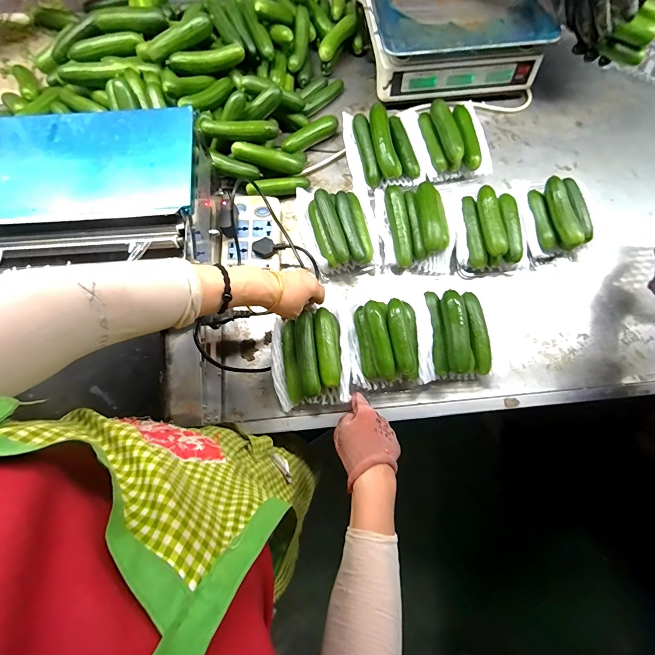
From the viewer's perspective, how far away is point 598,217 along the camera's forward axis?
2.067ft

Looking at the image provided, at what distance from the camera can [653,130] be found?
29.52 inches

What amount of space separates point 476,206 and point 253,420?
1.717 feet

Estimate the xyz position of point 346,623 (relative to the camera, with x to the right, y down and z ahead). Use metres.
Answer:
(0.019, 0.291, 0.333)

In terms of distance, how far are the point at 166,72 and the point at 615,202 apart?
860 millimetres

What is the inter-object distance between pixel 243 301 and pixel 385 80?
0.546 metres

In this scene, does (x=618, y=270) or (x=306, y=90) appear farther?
(x=306, y=90)

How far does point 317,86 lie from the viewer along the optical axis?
2.257 feet

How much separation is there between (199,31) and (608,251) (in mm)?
821

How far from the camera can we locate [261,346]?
22.46 inches

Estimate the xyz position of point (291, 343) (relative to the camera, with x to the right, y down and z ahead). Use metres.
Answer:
(-0.055, 0.024, 0.525)

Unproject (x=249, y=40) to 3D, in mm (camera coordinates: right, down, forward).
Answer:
(-153, -562, 663)

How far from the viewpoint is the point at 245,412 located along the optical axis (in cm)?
53.4

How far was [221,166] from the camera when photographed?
598 millimetres

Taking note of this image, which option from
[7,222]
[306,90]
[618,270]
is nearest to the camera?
[7,222]

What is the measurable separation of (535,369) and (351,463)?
1.234 ft

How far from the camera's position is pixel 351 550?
36.6 cm

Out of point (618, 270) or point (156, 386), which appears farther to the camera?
point (618, 270)

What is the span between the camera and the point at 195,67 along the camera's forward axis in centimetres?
58.7

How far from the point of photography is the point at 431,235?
56.6cm

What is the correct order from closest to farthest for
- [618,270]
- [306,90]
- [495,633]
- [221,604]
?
1. [221,604]
2. [618,270]
3. [306,90]
4. [495,633]

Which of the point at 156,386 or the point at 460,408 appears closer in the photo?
the point at 156,386

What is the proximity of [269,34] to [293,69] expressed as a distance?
0.222 feet
